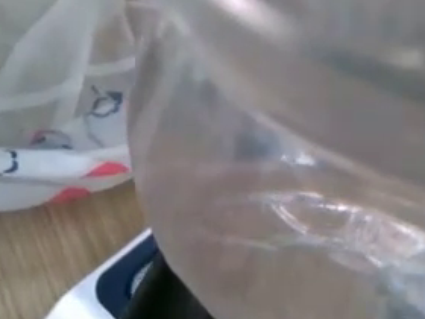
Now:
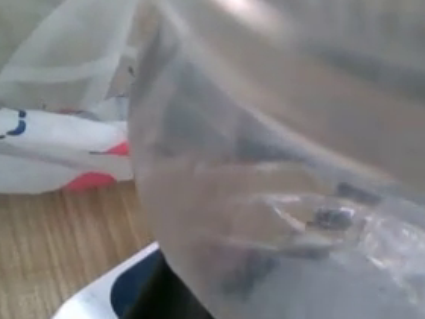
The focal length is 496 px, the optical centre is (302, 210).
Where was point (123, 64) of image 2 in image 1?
[87, 84]
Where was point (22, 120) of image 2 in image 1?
[14, 160]
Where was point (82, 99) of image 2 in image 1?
[53, 120]
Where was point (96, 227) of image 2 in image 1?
[76, 230]
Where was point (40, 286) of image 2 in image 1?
[35, 282]
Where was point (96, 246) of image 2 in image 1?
[77, 247]
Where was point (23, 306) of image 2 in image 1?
[24, 299]
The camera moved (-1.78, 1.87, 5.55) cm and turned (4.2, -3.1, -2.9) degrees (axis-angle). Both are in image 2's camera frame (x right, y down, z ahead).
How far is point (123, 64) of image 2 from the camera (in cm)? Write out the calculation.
Match in image 1: (87, 84)
Lens distortion: small
With the camera's turn undone = (87, 84) rotated by (-4.2, 3.1, 2.9) degrees = (127, 115)
Parallax in y = 115 − 64 = 51 px
Pixels from centre = 115 − 210 = -95 px
Depth = (focal length × move down − pixels from centre × move ahead) / parallax = (496 × 1.87 − (-95) × 5.55) / 51 = (927.52 − (-527.25)) / 51 = 1454.77 / 51 = 28.5 cm
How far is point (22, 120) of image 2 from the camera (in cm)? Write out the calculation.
Match in image 1: (14, 160)
Lens distortion: small
With the camera's turn undone = (14, 160) rotated by (-4.2, 3.1, 2.9) degrees = (52, 184)
Parallax in y = 184 − 120 = 64 px
Pixels from centre = 184 − 210 = -26 px
Depth = (focal length × move down − pixels from centre × move ahead) / parallax = (496 × 1.87 − (-26) × 5.55) / 64 = (927.52 − (-144.3)) / 64 = 1071.82 / 64 = 16.7 cm
